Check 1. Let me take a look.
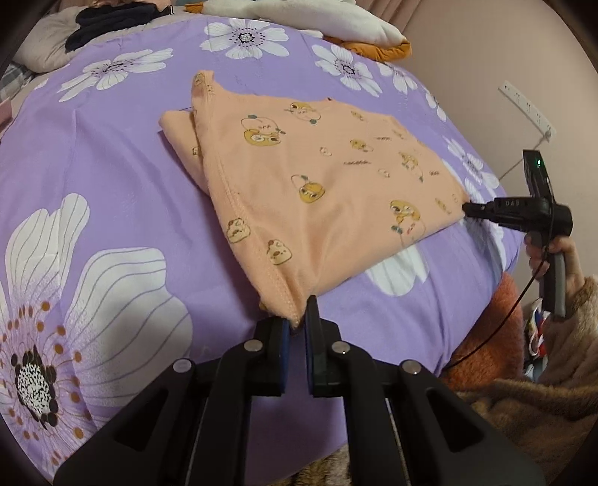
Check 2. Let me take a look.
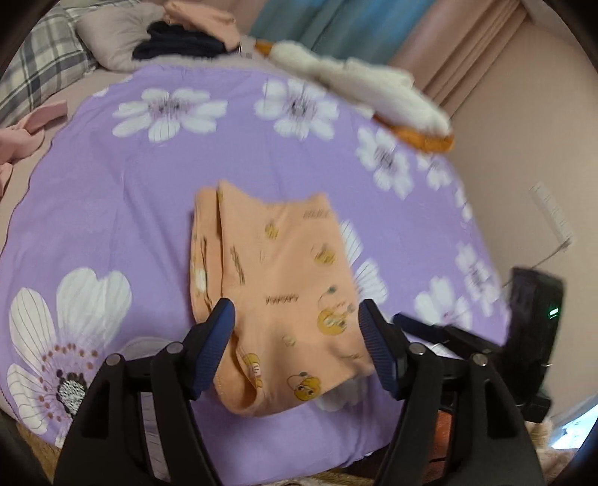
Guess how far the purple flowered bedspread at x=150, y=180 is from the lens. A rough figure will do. 25 centimeters.
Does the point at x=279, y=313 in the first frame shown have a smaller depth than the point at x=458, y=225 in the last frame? Yep.
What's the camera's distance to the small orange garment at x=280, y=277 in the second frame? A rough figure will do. 23 centimeters.
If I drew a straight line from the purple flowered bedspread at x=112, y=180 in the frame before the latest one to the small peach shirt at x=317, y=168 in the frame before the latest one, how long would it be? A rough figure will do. 16 centimeters.
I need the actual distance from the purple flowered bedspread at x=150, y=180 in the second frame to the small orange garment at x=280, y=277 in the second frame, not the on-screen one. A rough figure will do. 21 centimeters.
